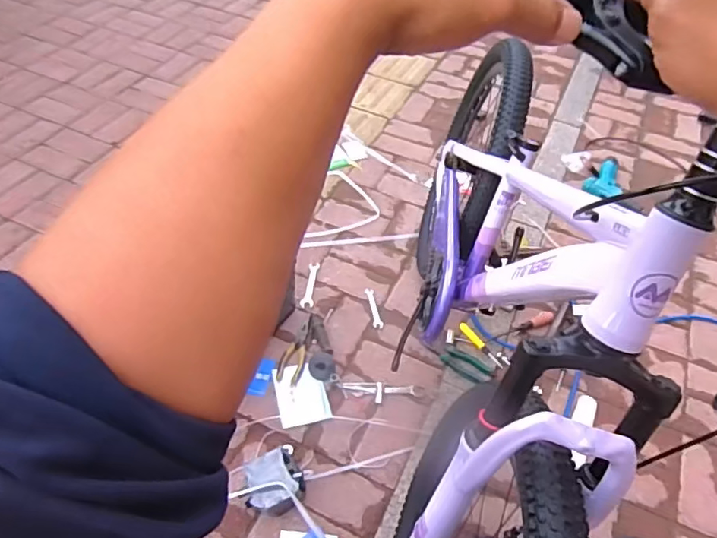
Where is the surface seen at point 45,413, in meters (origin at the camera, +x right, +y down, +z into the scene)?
(-0.094, 0.044, 0.167)

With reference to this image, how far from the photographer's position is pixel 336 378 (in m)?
1.186

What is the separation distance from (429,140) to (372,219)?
47.3 centimetres

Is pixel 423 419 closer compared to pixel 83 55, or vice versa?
pixel 423 419

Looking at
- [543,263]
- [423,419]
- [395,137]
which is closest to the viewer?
[543,263]

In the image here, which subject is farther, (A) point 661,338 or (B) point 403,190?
(B) point 403,190

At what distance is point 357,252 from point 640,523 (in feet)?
2.803

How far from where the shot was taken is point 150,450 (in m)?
0.186

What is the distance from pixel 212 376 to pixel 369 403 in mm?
986

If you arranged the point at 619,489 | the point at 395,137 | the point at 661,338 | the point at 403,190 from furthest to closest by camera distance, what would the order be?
the point at 395,137 → the point at 403,190 → the point at 661,338 → the point at 619,489

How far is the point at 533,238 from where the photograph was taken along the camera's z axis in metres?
1.561

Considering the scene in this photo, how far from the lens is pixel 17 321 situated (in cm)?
18.2

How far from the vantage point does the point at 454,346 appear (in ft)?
4.163

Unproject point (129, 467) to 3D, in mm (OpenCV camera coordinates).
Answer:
(-74, 64, 179)

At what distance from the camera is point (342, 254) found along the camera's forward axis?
1461 mm

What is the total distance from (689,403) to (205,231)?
1.275 metres

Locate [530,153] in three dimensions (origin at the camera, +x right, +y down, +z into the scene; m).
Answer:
(0.275, -0.184, 0.886)

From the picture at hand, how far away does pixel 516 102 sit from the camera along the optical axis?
1022 mm

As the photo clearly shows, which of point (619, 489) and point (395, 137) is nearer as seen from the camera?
point (619, 489)

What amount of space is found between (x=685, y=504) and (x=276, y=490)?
2.599ft

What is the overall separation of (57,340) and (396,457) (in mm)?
999

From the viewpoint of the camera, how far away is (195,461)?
20.3 cm

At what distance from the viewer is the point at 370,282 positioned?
1.396m
